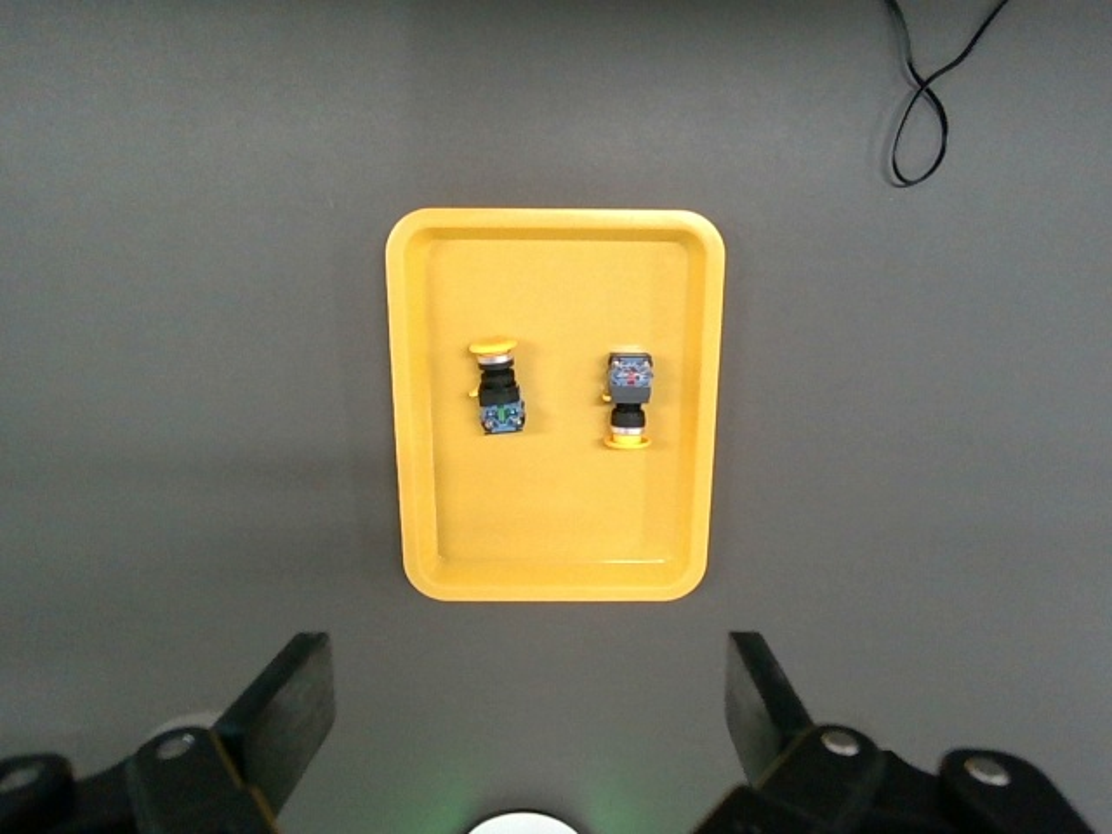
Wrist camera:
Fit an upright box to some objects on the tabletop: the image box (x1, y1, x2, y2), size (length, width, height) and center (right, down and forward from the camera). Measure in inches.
1. yellow plastic tray: [386, 208, 725, 601], [12.9, 10.3, 1.2], [0.0, -0.1, 22.3] in

